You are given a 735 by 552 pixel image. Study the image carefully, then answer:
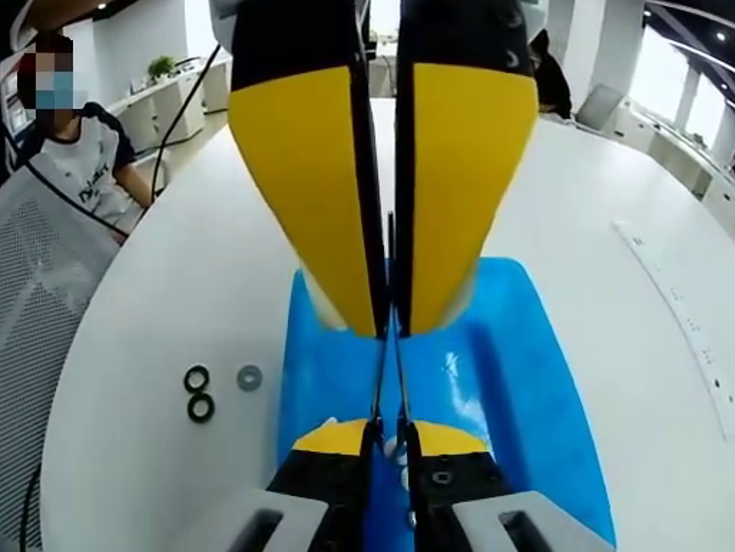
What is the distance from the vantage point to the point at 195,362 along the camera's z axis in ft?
0.547

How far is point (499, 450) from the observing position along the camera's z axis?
0.127 meters

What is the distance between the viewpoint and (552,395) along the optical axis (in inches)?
4.32

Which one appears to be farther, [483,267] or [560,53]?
[560,53]

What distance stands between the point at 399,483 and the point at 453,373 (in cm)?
7.0

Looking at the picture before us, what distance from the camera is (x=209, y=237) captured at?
0.830 ft

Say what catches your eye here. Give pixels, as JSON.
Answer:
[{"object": "tweezers", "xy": [400, 367]}]

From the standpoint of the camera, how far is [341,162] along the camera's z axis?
0.144 ft

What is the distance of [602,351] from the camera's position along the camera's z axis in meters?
0.166

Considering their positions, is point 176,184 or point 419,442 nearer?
point 419,442

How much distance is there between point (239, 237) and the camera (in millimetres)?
251

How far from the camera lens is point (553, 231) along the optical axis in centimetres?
26.1

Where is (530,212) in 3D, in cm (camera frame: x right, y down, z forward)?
(17.0, -6.8, 28.1)

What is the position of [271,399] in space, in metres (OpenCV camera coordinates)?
(-0.055, 0.068, 0.153)

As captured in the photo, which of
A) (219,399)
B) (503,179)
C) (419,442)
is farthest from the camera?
(219,399)

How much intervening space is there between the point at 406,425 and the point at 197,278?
0.198 m

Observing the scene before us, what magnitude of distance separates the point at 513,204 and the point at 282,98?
0.305 metres

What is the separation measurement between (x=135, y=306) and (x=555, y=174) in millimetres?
516
